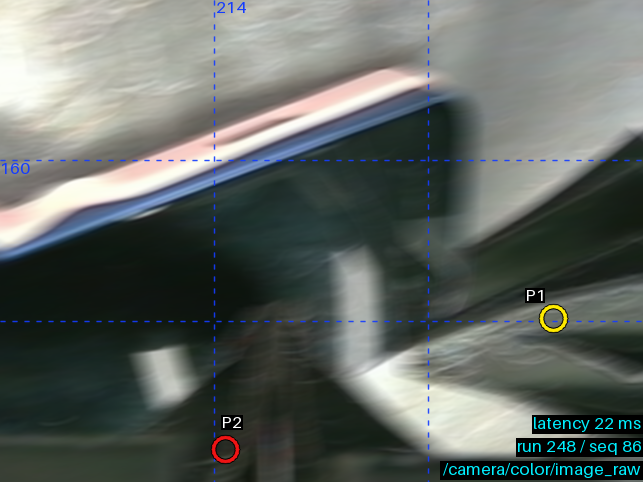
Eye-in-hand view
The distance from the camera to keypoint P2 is 7.6 cm.
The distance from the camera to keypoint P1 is 16.3 cm.
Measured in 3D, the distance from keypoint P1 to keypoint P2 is 10.8 cm.
